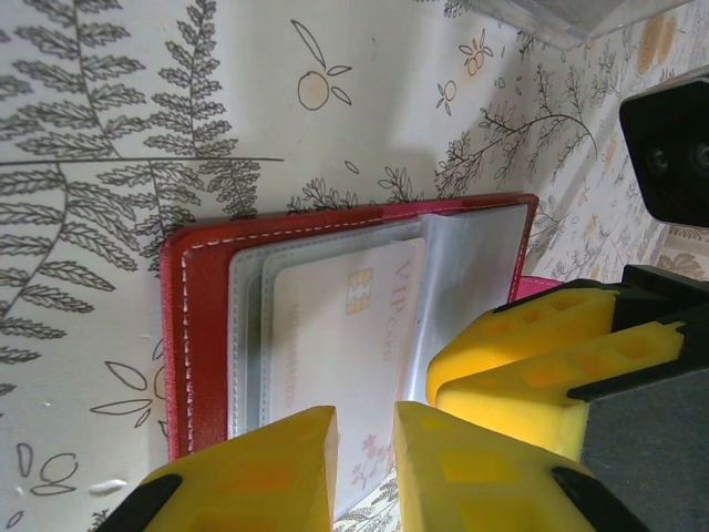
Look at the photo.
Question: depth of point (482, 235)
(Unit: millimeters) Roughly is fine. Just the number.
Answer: 155

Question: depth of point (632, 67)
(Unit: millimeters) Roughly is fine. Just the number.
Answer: 242

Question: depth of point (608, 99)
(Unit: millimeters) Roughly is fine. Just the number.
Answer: 229

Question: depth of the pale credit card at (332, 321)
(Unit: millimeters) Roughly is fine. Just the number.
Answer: 111

